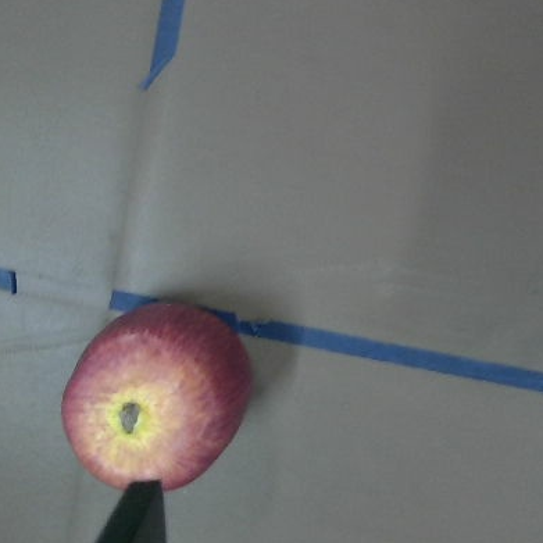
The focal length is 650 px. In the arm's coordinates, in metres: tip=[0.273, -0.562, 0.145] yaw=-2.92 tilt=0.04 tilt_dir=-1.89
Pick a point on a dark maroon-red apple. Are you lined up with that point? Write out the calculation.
Dark maroon-red apple: at (156, 397)
Spot straight below the gripper: (328, 354)
Offset right in the picture: about -0.070 m
Offset up in the picture: about -0.003 m
Picture right, in the arm's axes = (cos(yaw), sin(yaw)) = (cos(-2.92), sin(-2.92)) = (-0.976, -0.220)
Picture up, in the arm's axes = (-sin(yaw), cos(yaw)) = (0.220, -0.976)
Move = offset right * picture right + offset up * picture up = -0.070 * (-0.976, -0.220) + (-0.003) * (0.220, -0.976) = (0.068, 0.018) m
New position = tip + move = (0.273, -0.562) + (0.068, 0.018) = (0.341, -0.544) m
Length of the move = sqrt(0.068^2 + 0.018^2) = 0.070 m
Lined up (within 0.02 m)? 0.070 >= 0.02, so no
